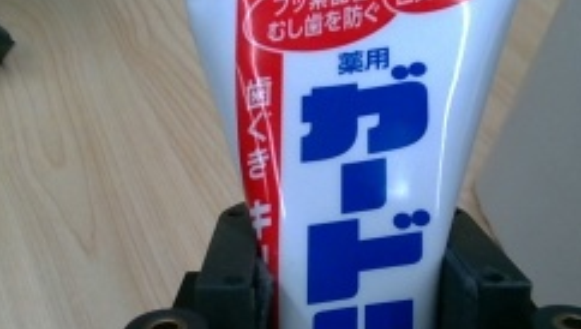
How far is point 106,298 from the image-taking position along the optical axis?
0.650 feet

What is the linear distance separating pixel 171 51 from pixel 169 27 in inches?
0.73

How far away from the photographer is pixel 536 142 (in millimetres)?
175

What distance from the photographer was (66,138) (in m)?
0.243

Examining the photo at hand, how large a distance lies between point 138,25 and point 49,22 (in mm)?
49

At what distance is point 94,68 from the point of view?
0.270 metres

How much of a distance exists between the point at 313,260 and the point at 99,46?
23.6 centimetres

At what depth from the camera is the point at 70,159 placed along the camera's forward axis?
0.237 meters

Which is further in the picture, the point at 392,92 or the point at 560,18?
the point at 560,18

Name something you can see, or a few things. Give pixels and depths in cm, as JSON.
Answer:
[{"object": "white toothpaste tube", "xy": [354, 193], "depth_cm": 7.9}]

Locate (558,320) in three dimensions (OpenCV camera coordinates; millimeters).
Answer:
(36, 21, 68)

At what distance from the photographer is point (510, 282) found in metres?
0.072

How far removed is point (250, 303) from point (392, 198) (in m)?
0.026

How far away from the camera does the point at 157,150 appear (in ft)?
0.787

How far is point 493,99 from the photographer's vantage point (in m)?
0.261

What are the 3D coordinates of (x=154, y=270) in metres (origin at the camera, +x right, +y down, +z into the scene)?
(-0.054, 0.042, 0.205)

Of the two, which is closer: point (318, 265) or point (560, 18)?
point (318, 265)

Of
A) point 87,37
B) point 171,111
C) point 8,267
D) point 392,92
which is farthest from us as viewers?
point 87,37
